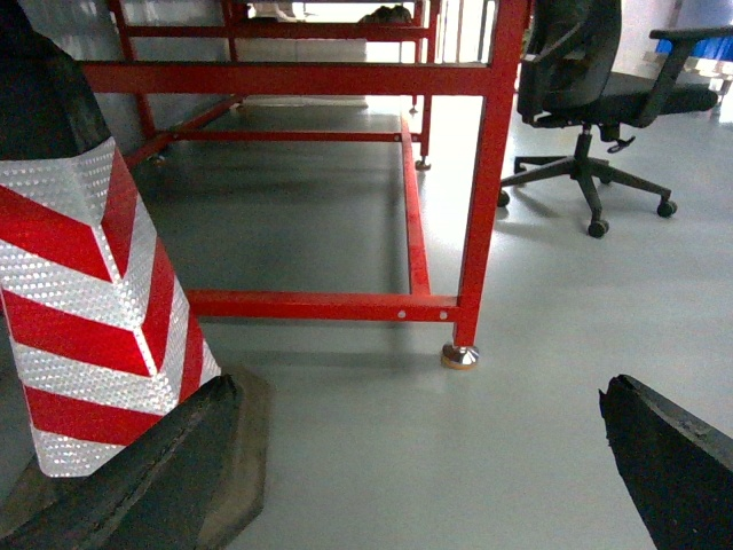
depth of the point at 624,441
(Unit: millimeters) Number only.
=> 90
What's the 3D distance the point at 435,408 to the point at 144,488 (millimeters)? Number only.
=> 829
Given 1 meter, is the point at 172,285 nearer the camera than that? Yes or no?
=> Yes.
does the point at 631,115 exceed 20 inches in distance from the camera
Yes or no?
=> Yes.
